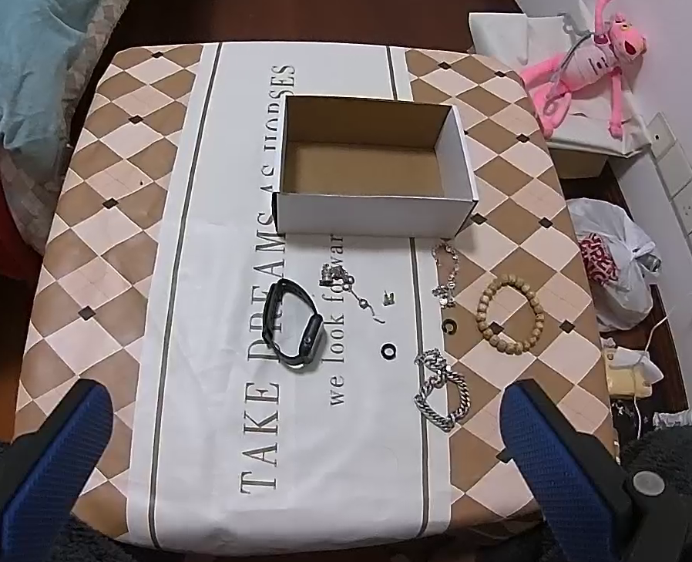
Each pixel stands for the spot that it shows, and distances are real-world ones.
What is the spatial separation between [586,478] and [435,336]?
0.354 m

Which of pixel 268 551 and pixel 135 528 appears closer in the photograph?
pixel 135 528

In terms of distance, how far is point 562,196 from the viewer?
516mm

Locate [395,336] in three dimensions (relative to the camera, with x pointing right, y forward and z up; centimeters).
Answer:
(4.5, 42.6, -5.0)

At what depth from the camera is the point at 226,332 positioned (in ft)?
1.339

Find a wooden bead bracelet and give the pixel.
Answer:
[512,313]

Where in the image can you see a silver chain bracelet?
(442, 390)

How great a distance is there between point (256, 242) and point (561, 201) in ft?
1.150

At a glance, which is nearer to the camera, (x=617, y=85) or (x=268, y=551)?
(x=268, y=551)

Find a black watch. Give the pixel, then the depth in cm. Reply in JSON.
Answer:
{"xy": [293, 324], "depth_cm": 41.9}

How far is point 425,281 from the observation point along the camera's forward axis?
0.452m

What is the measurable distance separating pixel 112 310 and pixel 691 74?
1066 mm

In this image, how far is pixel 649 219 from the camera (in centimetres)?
92.3

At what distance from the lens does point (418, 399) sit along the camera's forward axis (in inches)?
15.84

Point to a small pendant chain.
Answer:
(346,282)

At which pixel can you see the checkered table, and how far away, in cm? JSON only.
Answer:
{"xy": [115, 230], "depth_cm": 43.4}

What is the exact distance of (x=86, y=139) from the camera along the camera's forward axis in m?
0.475

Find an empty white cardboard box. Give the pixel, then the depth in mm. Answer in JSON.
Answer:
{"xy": [374, 173], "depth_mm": 495}

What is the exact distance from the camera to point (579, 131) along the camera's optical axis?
91.6cm

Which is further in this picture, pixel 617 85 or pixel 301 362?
pixel 617 85

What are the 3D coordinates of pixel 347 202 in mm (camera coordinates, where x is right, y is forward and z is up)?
(1, 405, 68)

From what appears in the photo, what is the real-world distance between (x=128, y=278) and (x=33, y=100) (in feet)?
0.809

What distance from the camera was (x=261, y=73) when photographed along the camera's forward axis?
54.3cm
